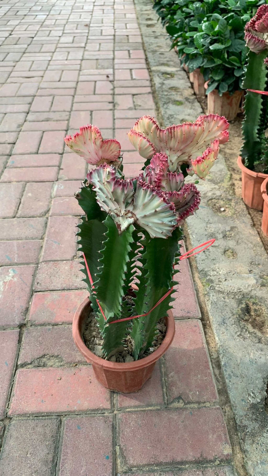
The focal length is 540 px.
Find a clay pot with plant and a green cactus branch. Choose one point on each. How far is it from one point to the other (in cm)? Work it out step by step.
Clay pot with plant: pixel (135, 243), depth ≈ 71.2 cm
Green cactus branch: pixel (154, 289), depth ≈ 76.0 cm
Offset in the image plane ≈ 7.1 cm
Depth offset = 76.0 - 71.2 = 4.8 cm
Total distance = √(offset in the image plane² + depth offset²) = √(7.1² + 4.8²) = 8.6 cm
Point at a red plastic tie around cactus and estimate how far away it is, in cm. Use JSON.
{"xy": [160, 300], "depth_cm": 79.6}
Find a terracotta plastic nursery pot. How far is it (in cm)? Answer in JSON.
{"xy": [118, 369], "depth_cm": 84.3}
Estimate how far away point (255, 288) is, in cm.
111.6
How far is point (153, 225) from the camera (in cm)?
64.3
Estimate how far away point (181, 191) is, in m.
0.643
